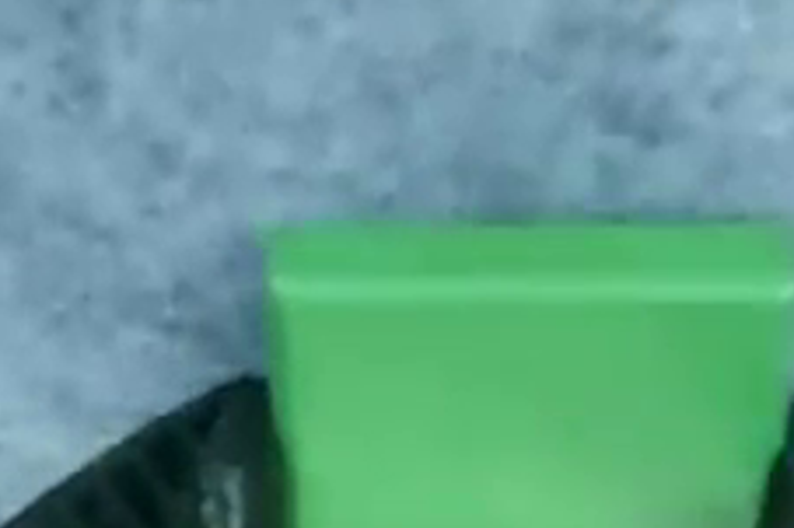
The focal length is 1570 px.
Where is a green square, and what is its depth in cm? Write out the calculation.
Location: (526, 379)
Edge pixels: (281, 438), (781, 438)
Apparent size = 781 - 281 = 500 px
Physical size ≈ 3.4 cm
Distance = focal length * physical size / apparent size = 1570 * 3.4 / 500 = 10.7 cm
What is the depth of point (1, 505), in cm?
12.4
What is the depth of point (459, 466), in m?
0.108
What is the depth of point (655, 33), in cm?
10.1
